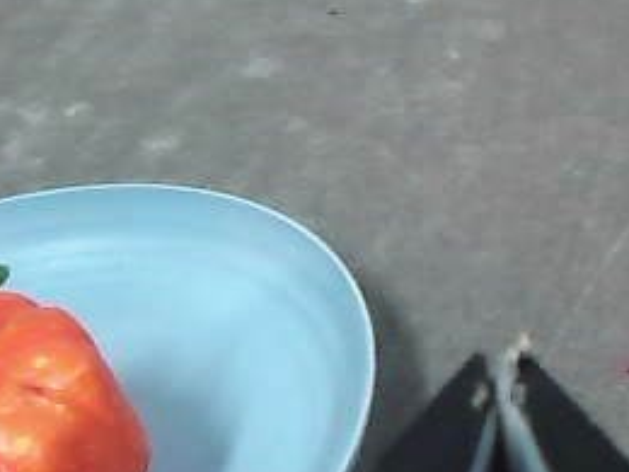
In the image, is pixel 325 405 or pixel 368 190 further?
pixel 368 190

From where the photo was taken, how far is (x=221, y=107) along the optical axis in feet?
1.476

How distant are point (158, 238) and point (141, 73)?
148mm

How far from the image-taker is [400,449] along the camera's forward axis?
0.336ft

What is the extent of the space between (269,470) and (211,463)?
16 millimetres

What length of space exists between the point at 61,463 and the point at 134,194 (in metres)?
0.136

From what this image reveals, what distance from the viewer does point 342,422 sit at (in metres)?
0.281

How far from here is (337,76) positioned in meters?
0.455

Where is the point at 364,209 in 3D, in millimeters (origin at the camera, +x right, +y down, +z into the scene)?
(17, -9, 375)

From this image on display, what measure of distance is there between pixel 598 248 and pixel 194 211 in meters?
0.127

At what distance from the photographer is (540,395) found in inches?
4.47

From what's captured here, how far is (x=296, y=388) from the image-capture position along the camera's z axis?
1.003 ft

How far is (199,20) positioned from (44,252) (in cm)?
19.1

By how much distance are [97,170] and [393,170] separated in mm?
113

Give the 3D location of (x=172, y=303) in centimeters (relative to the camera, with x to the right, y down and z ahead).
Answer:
(-4.2, 2.0, 34.5)

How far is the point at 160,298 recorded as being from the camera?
0.348 meters

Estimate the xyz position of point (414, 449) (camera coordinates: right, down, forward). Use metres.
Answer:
(0.009, 0.020, 0.102)

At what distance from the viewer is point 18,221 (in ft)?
1.207

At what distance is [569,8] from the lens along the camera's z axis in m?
0.469
